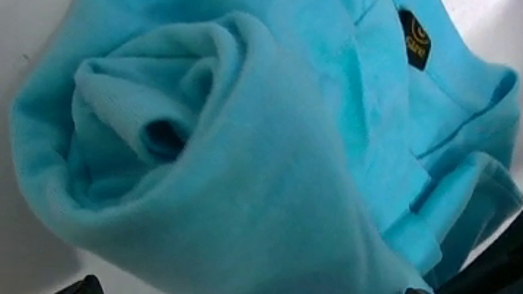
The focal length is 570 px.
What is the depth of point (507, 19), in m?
0.26
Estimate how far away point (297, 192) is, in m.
0.12
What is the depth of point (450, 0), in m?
0.23
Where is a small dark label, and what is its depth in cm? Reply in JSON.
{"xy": [417, 40], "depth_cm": 20.9}
